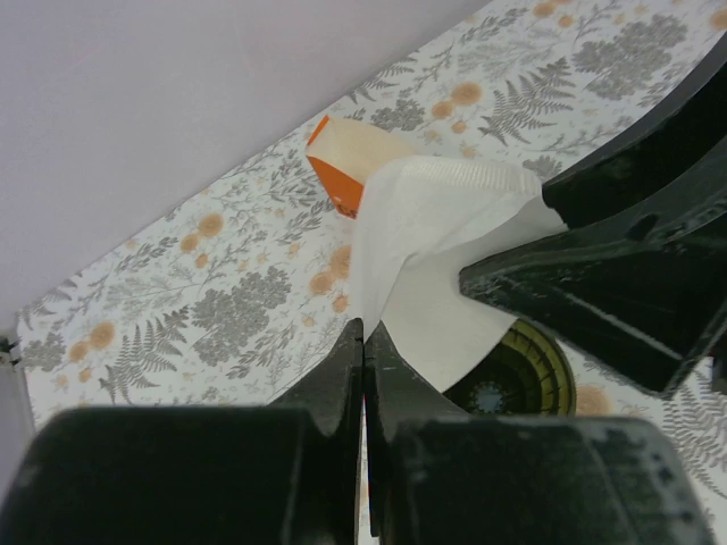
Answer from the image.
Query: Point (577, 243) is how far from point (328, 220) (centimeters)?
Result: approximately 47.8 cm
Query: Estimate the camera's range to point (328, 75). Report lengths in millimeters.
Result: approximately 634 mm
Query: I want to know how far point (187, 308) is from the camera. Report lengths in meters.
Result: approximately 0.602 m
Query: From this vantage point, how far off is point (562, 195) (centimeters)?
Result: approximately 16.9 cm
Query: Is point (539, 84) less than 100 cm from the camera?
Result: yes
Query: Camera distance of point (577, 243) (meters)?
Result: approximately 0.137 m
